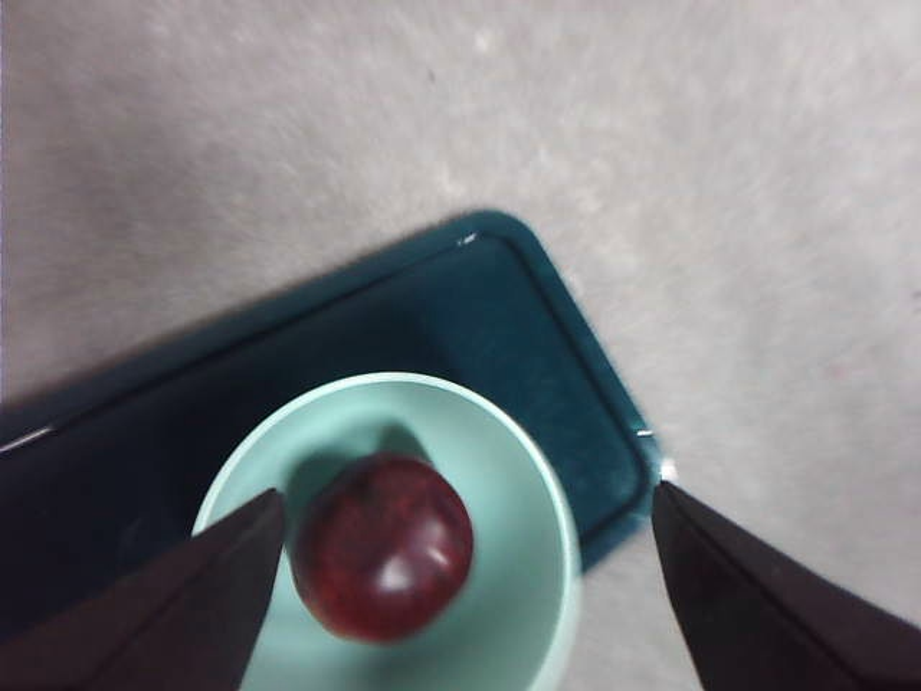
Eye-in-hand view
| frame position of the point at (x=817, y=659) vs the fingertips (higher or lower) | lower |
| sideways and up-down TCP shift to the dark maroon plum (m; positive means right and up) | [-0.030, -0.065] |
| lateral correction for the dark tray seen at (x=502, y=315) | right |
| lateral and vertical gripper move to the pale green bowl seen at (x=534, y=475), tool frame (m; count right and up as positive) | [+0.021, -0.052] |
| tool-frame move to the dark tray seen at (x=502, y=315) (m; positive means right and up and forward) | [+0.014, -0.022, +0.184] |
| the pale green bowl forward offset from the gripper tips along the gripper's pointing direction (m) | 0.094 |
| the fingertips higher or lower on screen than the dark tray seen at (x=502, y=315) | lower |
